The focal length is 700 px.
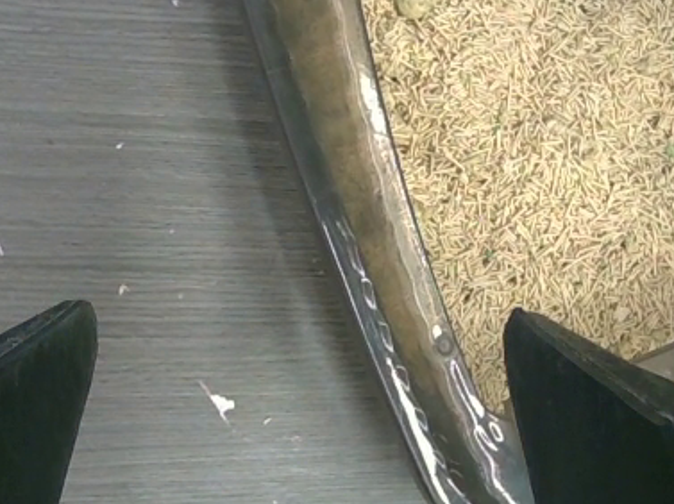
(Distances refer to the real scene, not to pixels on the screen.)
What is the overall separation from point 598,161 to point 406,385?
0.530ft

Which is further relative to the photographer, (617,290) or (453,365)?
(617,290)

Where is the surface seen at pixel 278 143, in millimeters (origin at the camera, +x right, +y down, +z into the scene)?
(-28, -51, 330)

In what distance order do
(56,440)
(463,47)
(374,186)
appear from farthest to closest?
(463,47) > (374,186) > (56,440)

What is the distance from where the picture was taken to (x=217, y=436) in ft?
1.049

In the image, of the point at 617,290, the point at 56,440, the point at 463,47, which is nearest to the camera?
the point at 56,440

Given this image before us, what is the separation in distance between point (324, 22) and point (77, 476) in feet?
0.724

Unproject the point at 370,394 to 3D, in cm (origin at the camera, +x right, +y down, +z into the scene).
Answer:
(1.6, 6.8, 33.6)

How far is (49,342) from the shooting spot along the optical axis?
0.393 ft

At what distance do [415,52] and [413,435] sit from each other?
169 millimetres

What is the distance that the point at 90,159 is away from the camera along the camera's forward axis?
1.017 feet

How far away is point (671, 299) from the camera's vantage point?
1.161 ft

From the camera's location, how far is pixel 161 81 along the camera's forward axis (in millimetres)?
318

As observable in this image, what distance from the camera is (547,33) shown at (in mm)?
351

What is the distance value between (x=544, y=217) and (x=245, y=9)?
171mm

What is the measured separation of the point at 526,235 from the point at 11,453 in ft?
0.899

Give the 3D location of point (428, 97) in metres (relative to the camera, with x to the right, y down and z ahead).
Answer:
(0.042, -0.072, 0.325)

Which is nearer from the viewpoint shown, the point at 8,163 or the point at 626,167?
the point at 8,163

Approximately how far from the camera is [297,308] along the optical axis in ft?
1.081

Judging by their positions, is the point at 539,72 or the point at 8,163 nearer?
the point at 8,163

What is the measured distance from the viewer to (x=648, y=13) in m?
0.360

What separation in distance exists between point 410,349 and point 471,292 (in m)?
0.088

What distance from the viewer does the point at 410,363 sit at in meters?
0.261
